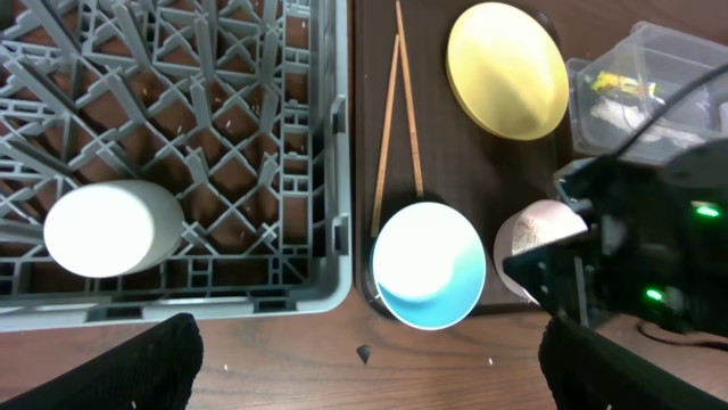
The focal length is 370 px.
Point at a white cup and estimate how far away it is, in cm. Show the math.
Location: (112, 228)
Edges: (108, 183), (120, 274)
Size in the image = sqrt((120 - 108)**2 + (274 - 183)**2) = 92 px
Physical size ~ 5.6 cm
Depth = focal length * physical size / size in the image = 370 * 5.6 / 92 = 22.5 cm
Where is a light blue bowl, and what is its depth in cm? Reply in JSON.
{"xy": [428, 254], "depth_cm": 39.3}
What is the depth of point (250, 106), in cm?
35.5
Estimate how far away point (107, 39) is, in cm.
32.1
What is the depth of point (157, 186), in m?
0.297
